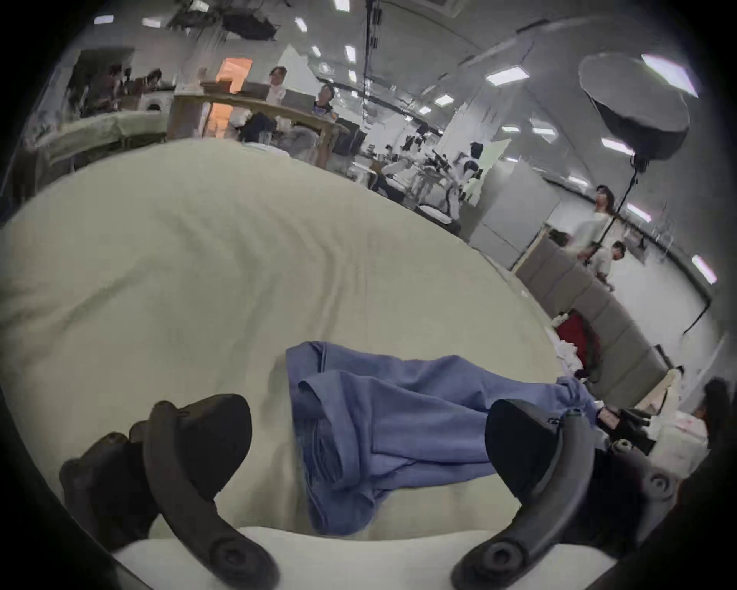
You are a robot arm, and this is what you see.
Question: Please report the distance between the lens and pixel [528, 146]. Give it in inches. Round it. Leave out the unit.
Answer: 218

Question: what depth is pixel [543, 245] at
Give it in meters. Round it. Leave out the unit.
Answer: 1.08

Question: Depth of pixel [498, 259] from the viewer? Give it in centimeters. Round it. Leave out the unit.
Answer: 318

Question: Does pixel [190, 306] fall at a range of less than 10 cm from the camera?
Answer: no

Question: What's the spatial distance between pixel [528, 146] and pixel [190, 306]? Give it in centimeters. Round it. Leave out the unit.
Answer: 1000

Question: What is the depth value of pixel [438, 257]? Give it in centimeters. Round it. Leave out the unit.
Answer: 62

